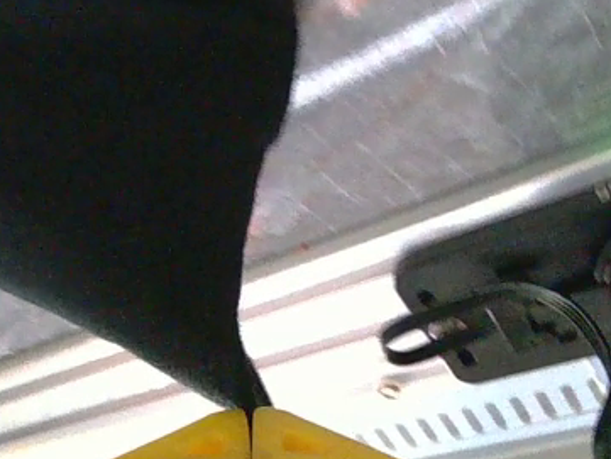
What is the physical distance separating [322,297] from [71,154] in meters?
0.114

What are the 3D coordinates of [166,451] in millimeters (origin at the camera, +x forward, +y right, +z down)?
(77, -16, 26)

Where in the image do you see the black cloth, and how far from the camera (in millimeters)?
[95,95], 219 millimeters

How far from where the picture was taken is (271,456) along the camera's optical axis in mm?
77

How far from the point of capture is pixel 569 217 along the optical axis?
0.766 ft

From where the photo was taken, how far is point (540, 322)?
10.52 inches

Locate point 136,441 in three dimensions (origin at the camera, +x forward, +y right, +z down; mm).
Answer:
(357, -92, 114)

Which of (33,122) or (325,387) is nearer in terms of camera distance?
(33,122)

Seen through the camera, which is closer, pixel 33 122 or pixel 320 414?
pixel 33 122

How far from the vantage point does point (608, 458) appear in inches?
5.88

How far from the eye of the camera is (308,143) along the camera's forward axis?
22.8cm

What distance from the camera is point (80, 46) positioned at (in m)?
0.212

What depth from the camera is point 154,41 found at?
0.207 metres

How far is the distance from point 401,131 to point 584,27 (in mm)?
62

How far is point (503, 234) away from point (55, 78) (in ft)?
0.548

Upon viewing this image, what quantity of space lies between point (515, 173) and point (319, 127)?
6.8cm

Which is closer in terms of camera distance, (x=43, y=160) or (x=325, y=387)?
(x=43, y=160)

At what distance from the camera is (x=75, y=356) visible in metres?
0.315
